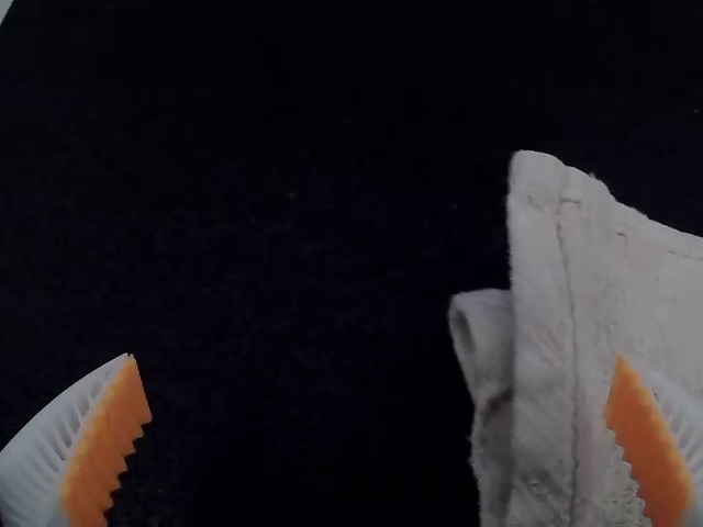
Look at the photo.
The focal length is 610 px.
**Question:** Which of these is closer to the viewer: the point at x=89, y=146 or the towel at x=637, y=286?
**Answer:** the towel at x=637, y=286

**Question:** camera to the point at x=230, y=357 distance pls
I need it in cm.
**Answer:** 16.1 centimeters

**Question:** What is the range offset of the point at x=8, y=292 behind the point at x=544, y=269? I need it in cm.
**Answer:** 3.1 centimeters

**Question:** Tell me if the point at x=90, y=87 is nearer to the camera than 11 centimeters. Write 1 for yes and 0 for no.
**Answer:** 0

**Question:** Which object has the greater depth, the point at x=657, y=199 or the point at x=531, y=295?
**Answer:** the point at x=657, y=199

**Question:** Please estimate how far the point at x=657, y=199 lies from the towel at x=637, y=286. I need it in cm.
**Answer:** 5.5 centimeters

